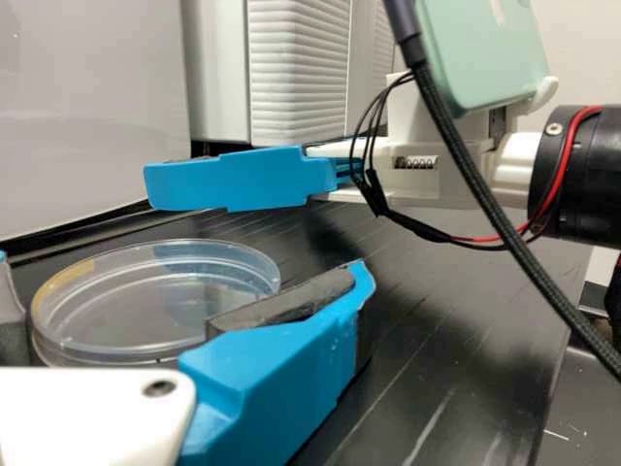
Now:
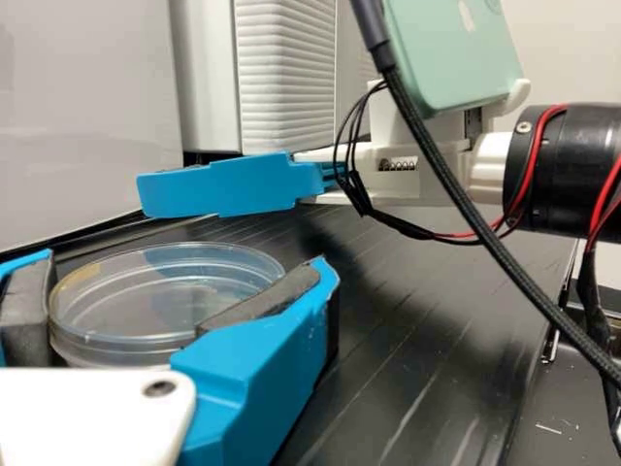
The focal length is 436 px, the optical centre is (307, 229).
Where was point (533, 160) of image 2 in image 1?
[563, 164]
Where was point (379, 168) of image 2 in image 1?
[395, 165]
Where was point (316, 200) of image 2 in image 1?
[329, 197]
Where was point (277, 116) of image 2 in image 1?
[288, 107]
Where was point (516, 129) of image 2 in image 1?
[546, 131]
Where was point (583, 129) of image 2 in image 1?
[618, 133]
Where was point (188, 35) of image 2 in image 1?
[199, 20]
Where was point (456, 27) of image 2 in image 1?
[487, 20]
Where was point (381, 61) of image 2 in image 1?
[411, 56]
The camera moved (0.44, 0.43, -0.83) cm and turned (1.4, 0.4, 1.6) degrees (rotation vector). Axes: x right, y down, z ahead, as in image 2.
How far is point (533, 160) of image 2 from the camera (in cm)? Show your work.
In image 1: (563, 164)
Lens distortion: small
With the camera's turn undone = (563, 164) rotated by (-1.4, -0.4, -1.6) degrees = (556, 168)
Parallax in x = 556 - 533 = 23 px
Pixels from centre = 556 - 307 = 249 px
Depth = (focal length * move right - pixels from centre * move ahead) / parallax = (436 * 0.44 - 249 * (-0.83)) / 23 = (191.84 - (-206.67)) / 23 = 398.51 / 23 = 17.3 cm
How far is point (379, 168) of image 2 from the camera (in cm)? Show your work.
In image 1: (395, 165)
Lens distortion: small
With the camera's turn undone = (395, 165) rotated by (-1.4, -0.4, -1.6) degrees = (390, 174)
Parallax in x = 390 - 379 = 11 px
Pixels from centre = 390 - 307 = 83 px
Depth = (focal length * move right - pixels from centre * move ahead) / parallax = (436 * 0.44 - 83 * (-0.83)) / 11 = (191.84 - (-68.89)) / 11 = 260.73 / 11 = 23.7 cm
